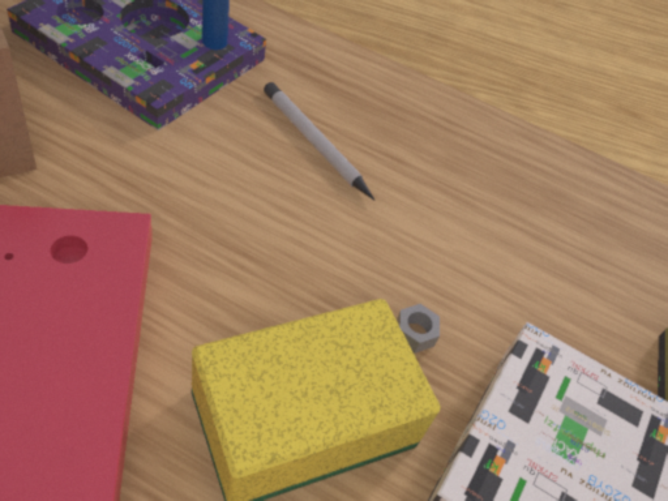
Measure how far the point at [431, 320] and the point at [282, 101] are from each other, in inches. 6.6 inches
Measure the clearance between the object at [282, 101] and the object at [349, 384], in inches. 3.5 inches
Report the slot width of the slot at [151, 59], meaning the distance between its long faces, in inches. 0.3 inches
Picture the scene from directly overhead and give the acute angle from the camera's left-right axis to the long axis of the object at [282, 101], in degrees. 53°
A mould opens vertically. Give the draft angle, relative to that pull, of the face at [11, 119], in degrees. 0°
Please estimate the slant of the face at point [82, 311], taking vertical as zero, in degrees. 90°
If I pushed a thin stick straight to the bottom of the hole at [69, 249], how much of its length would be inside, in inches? 0.3 inches
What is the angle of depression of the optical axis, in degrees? 51°
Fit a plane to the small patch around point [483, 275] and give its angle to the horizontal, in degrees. 0°
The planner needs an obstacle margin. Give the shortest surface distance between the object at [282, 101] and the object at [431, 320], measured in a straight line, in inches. 2.8 inches
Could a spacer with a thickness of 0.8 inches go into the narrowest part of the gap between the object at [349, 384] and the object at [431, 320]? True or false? False
